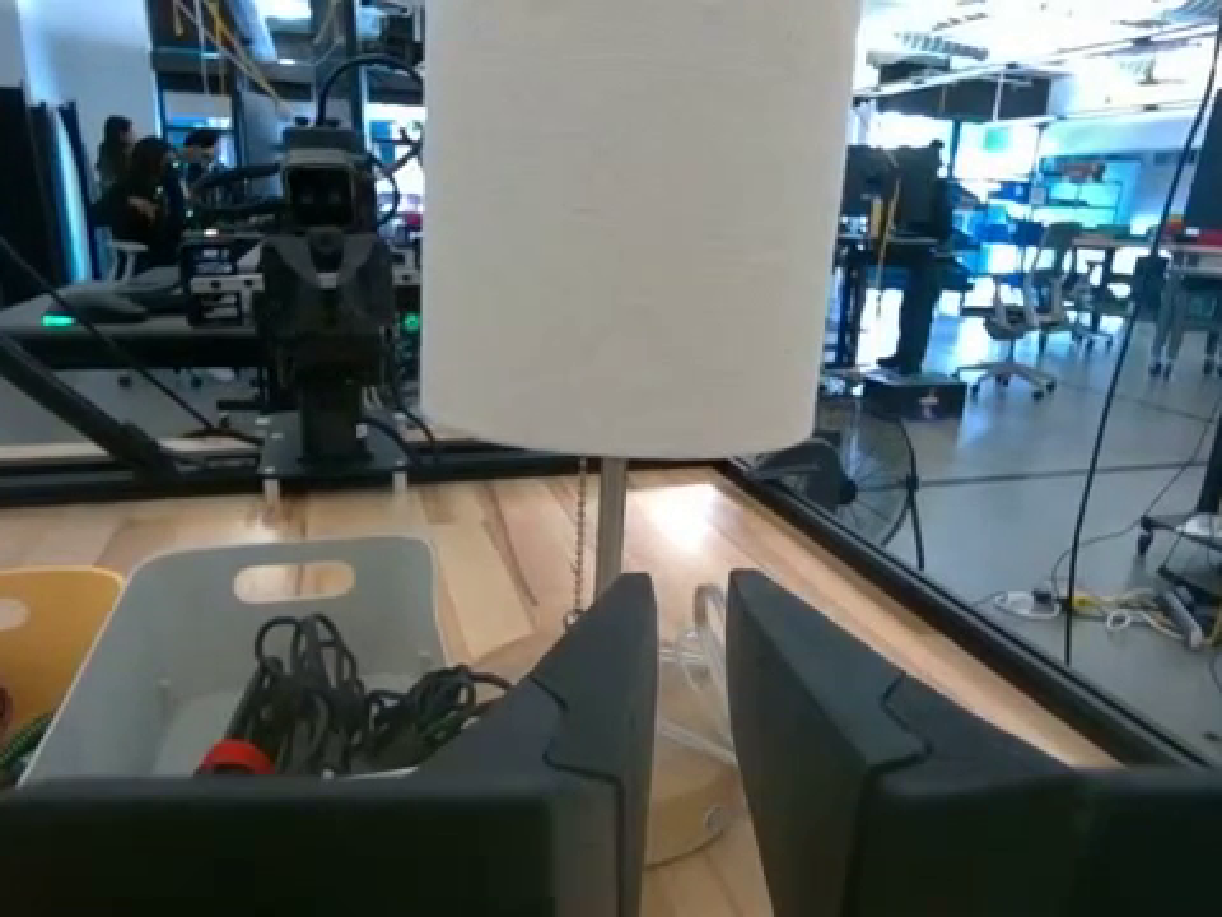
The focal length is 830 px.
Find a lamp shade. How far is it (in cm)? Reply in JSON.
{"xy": [635, 128], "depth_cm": 24.4}
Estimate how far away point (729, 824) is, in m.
0.339
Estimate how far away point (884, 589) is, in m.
0.578
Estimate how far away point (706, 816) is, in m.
0.330
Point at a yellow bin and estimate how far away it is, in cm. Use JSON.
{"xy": [14, 620], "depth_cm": 38.0}
